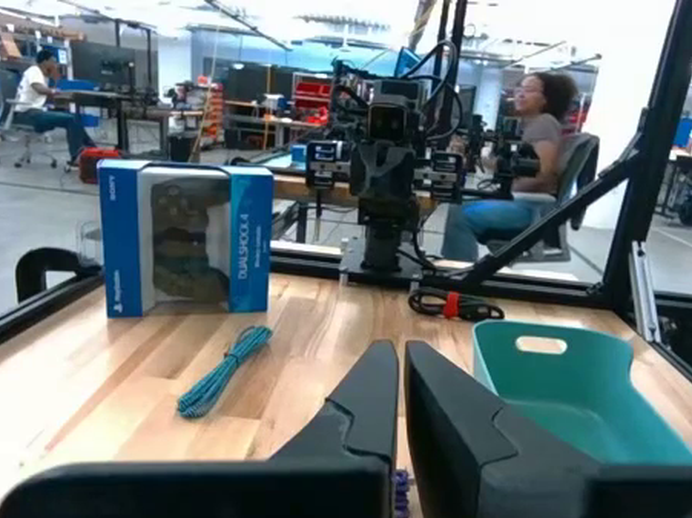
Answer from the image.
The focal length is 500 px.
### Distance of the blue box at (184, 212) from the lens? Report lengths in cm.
55.0 cm.

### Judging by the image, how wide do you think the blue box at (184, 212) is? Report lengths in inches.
Probably around 6.9 in.

